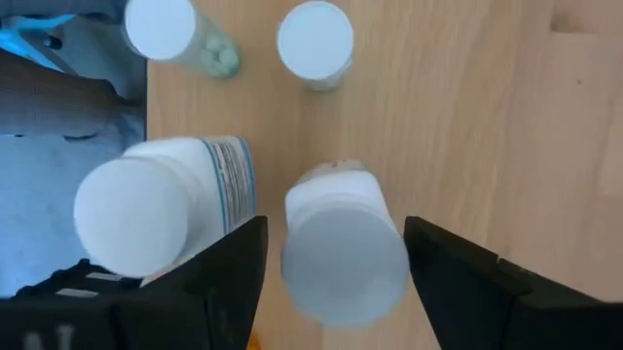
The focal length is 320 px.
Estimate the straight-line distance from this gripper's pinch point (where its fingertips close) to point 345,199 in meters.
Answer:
0.017

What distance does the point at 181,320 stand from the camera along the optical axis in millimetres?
45

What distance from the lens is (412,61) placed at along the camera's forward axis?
0.163 meters

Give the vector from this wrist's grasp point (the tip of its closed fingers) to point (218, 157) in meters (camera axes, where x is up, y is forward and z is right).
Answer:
(0.026, 0.021, -0.049)

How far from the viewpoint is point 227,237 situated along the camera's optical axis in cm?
8.2

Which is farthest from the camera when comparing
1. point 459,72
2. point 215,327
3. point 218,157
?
point 459,72

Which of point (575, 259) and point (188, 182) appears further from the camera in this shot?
point (575, 259)

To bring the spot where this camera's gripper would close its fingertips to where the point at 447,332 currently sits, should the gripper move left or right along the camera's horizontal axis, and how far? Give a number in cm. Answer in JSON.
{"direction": "right", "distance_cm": 2.4}

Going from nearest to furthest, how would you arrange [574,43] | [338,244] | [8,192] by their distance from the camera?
[338,244] < [574,43] < [8,192]

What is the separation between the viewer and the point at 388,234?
91 millimetres

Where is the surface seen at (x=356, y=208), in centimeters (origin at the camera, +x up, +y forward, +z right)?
(-1.0, 9.3, 1.3)

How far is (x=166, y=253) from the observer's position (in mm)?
99

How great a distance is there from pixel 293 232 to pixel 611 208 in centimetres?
23.3

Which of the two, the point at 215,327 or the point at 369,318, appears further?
the point at 369,318

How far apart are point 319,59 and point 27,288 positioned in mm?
452

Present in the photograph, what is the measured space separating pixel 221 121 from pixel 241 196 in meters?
0.053

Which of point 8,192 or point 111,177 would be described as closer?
point 111,177

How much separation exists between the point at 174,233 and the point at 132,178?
0.070 feet

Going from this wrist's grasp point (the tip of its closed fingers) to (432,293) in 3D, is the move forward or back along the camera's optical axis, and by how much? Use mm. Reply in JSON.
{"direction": "back", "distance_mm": 23}

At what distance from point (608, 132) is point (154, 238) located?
0.869ft

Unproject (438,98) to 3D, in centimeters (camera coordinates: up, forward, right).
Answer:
(4.0, 16.5, 6.7)

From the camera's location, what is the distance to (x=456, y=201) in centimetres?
17.3

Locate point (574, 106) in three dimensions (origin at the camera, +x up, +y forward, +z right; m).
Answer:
(0.043, 0.200, 0.168)

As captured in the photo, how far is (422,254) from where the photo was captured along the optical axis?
91 mm

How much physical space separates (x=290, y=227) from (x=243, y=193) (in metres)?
0.058

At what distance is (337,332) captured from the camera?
7.55 inches

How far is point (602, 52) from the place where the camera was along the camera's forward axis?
0.635 feet
